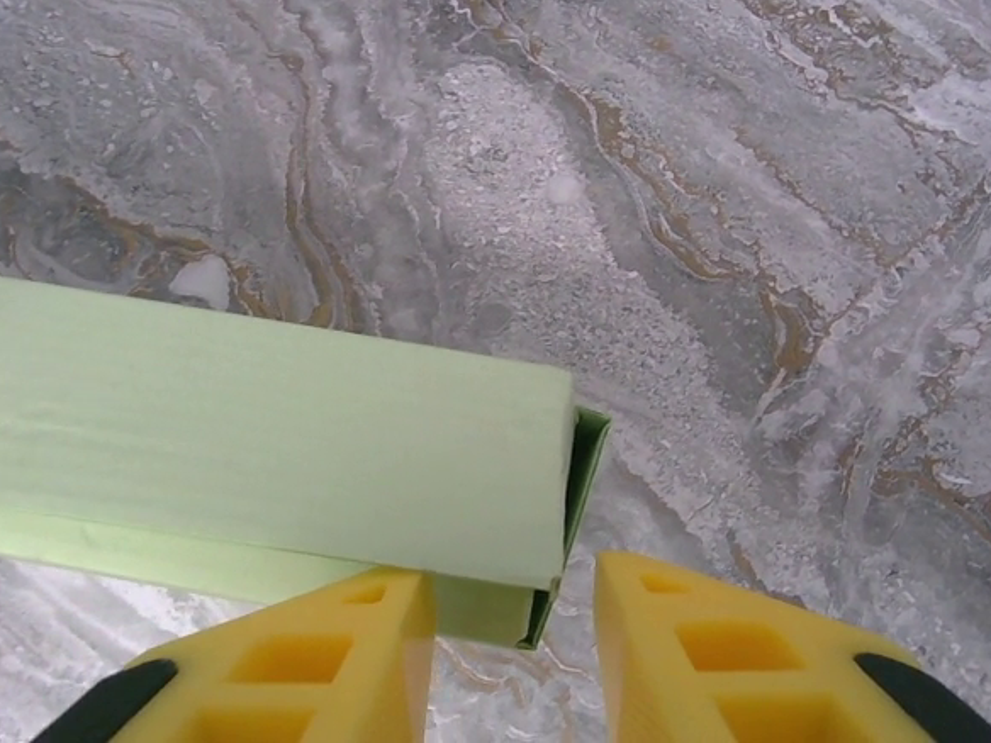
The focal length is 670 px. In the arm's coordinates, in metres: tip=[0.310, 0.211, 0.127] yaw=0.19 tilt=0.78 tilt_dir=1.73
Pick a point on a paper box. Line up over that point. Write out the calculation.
Paper box: at (267, 421)
Where the gripper would land: (513, 587)
Offset right in the picture ≈ -0.036 m
Offset up in the picture ≈ 0.023 m
Picture right, in the arm's axes = (cos(yaw), sin(yaw)) = (cos(0.19), sin(0.19)) = (0.982, 0.189)
Picture up, in the arm's axes = (-sin(yaw), cos(yaw)) = (-0.189, 0.982)
Move = offset right × picture right + offset up × picture up = -0.036 × (0.982, 0.189) + 0.023 × (-0.189, 0.982) = (-0.040, 0.016) m
Target = tip + move = (0.310, 0.211) + (-0.040, 0.016) = (0.270, 0.227) m
Distance to move = √((-0.040)² + 0.016²) = 0.043 m
Lined up before the move (within 0.02 m)? 0.043 ≥ 0.02, so no
